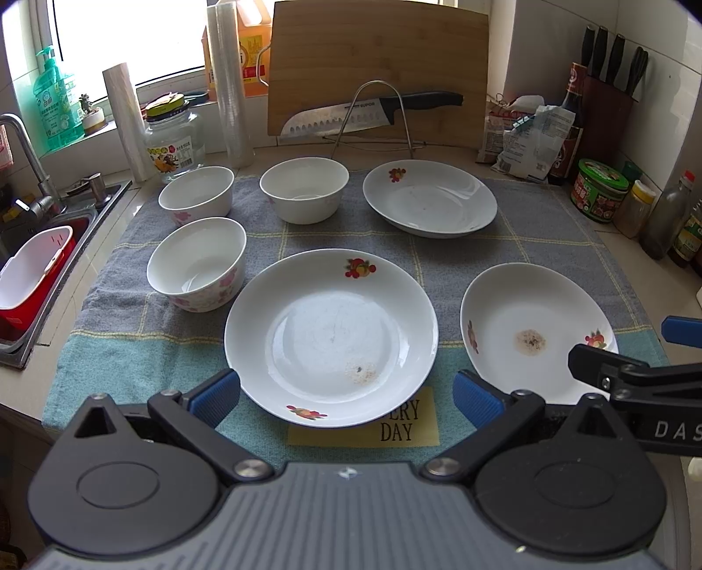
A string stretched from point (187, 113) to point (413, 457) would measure 0.585 meters.
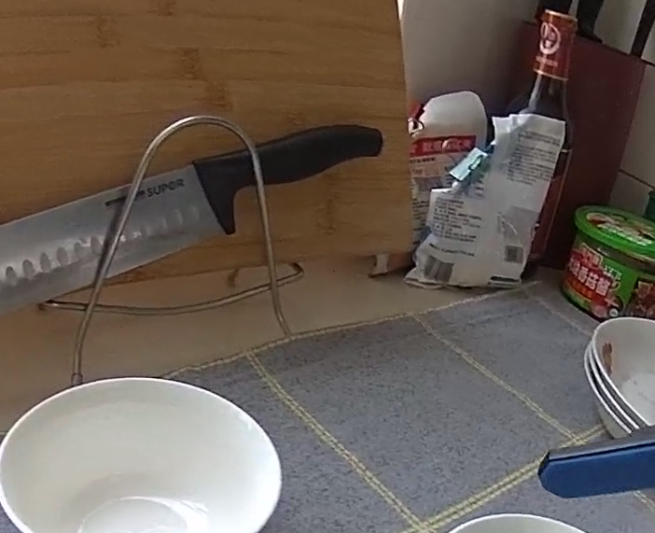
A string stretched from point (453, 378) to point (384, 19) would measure 0.253 meters.
